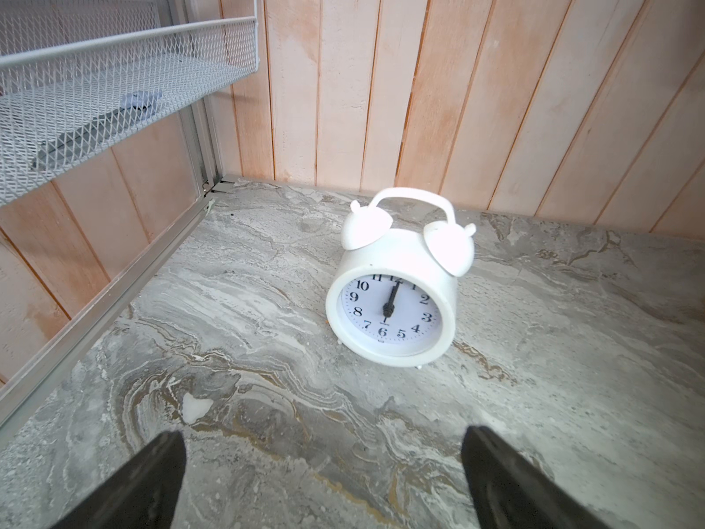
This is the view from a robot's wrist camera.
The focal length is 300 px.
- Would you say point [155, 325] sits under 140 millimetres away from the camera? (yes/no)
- no
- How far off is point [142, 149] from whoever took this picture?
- 318 millimetres
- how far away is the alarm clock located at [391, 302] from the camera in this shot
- 197 millimetres
